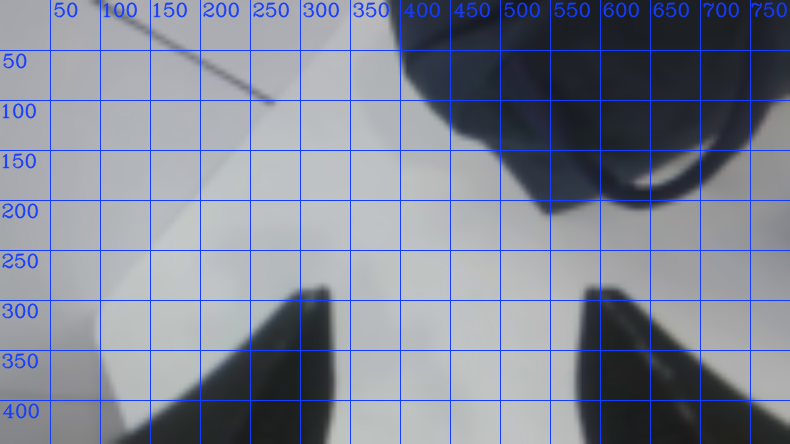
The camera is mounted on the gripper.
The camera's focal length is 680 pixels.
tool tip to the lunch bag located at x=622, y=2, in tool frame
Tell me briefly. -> 0.082 m right, 0.025 m up and 0.231 m forward, gripper frame.
